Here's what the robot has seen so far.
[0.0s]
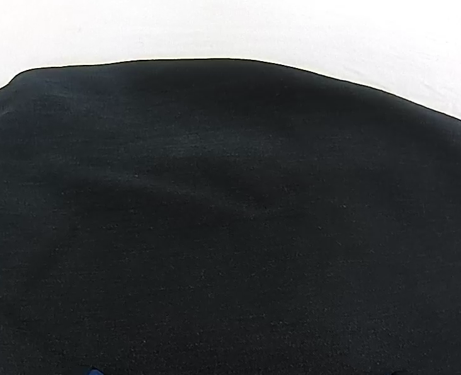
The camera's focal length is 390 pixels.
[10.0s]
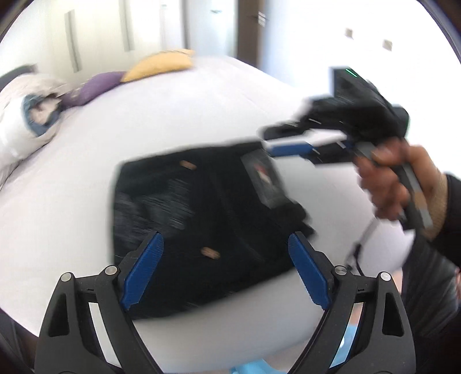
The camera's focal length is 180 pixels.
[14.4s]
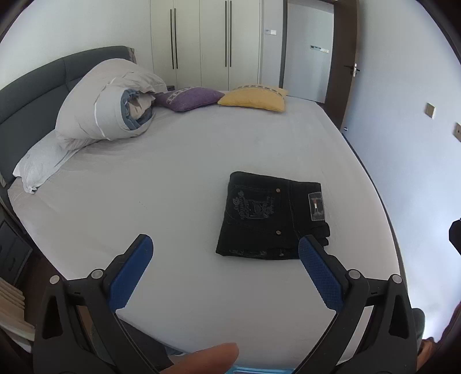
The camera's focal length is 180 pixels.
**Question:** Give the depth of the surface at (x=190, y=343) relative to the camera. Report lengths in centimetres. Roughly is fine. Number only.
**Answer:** 27

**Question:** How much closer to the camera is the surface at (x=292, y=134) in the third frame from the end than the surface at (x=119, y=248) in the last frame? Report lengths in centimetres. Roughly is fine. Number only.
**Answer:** 25

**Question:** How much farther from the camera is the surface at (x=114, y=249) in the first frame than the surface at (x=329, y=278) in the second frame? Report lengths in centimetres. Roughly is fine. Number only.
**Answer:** 8

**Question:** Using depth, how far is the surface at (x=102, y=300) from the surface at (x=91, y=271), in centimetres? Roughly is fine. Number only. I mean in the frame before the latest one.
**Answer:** 26

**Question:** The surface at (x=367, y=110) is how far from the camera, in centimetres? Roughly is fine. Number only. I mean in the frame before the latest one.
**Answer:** 13

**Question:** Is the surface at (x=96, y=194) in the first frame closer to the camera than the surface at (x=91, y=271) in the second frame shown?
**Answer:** Yes

